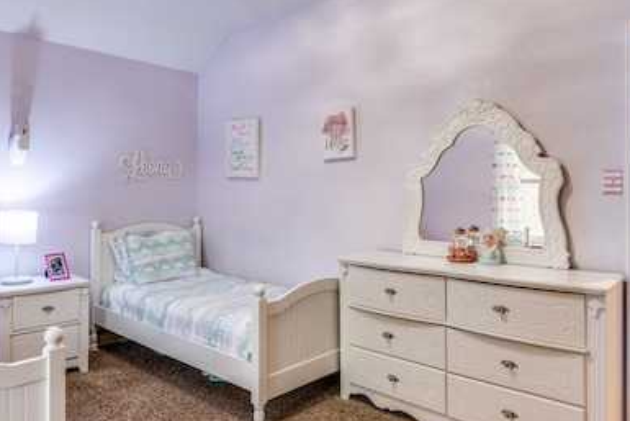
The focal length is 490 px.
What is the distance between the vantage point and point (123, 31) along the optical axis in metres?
3.84

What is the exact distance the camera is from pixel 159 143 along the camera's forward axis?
14.1 feet

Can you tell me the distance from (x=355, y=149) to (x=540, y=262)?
1.36 meters

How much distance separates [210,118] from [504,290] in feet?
10.0

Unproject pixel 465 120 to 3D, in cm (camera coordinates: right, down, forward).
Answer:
(86, -52, 291)

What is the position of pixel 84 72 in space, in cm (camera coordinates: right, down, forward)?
(-184, -109, 381)

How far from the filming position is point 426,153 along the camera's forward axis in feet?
10.0

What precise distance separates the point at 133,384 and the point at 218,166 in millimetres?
1998

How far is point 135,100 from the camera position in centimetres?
413

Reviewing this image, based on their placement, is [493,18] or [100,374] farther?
[100,374]

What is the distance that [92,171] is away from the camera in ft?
12.7

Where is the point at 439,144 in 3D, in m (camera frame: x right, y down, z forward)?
(0.74, -0.39, 3.00)

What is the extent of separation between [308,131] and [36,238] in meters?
2.15

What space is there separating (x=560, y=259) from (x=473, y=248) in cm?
45

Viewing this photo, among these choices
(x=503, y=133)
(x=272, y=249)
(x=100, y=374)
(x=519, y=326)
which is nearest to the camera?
(x=519, y=326)

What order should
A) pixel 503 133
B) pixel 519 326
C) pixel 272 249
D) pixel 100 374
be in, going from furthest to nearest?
pixel 272 249
pixel 100 374
pixel 503 133
pixel 519 326

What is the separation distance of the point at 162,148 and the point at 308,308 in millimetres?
2242

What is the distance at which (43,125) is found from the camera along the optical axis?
358cm

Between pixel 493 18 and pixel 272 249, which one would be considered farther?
pixel 272 249

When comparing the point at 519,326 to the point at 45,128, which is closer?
the point at 519,326

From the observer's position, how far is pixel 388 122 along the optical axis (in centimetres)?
326

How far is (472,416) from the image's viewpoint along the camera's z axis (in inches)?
98.0

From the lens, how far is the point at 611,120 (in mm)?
2494
